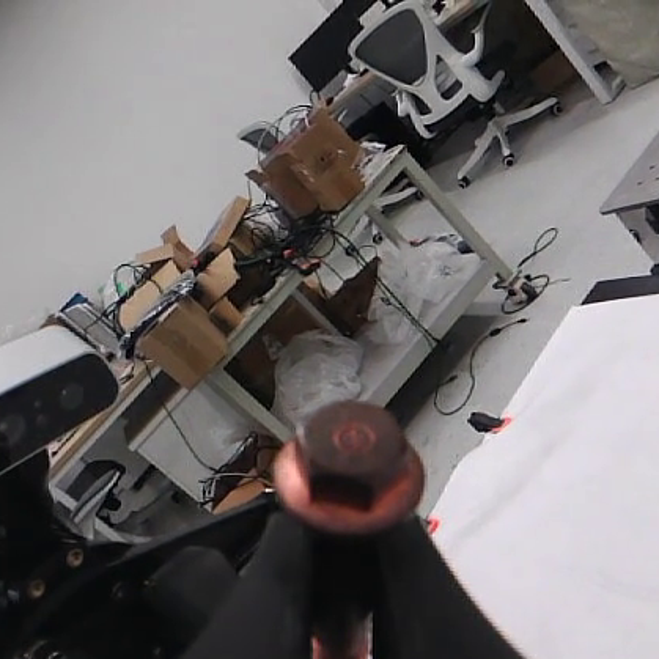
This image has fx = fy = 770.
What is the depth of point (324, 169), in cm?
260.5
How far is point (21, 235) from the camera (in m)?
3.997
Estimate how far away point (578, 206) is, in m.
3.045
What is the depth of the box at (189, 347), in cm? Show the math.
Physical size: about 21.1 cm
Edge pixels: (160, 318), (210, 368)
Size in the image = sqrt((210 - 160)^2 + (368 - 318)^2) = 71 px
Distance from the camera = focal length * physical size / size in the image = 770 * 21.1 / 71 = 228.8 cm
